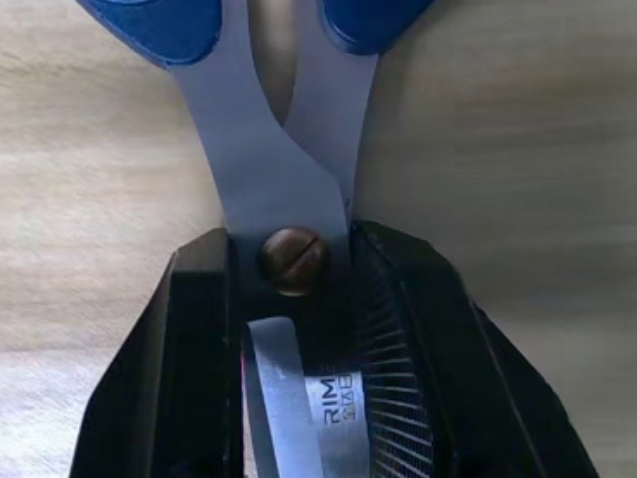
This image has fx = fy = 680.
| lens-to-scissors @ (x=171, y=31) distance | 97 millimetres |
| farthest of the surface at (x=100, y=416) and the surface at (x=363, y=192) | the surface at (x=363, y=192) |
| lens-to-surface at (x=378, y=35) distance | 101 millimetres |
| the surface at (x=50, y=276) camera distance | 109 millimetres |
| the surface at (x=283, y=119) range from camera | 104 millimetres |
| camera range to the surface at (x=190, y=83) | 99 millimetres |
